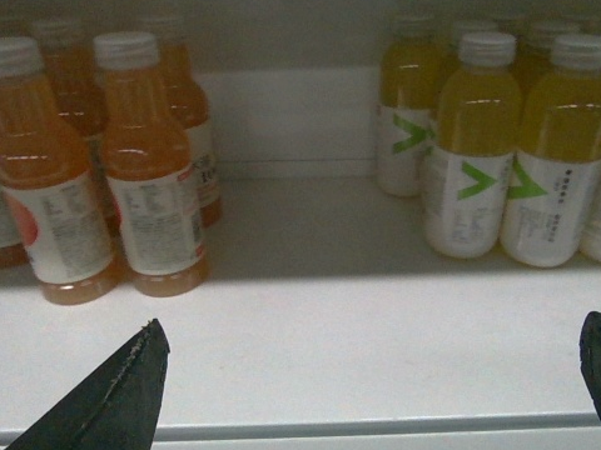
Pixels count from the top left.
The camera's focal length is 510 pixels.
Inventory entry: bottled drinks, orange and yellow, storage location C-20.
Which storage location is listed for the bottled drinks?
The listed storage location is C-20.
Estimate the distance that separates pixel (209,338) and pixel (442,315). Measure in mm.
173 millimeters.
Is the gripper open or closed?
The gripper is open.
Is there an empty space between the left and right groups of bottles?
Yes, there is an empty space between the two groups.
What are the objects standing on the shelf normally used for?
They are bottles, normally used for holding drinks.
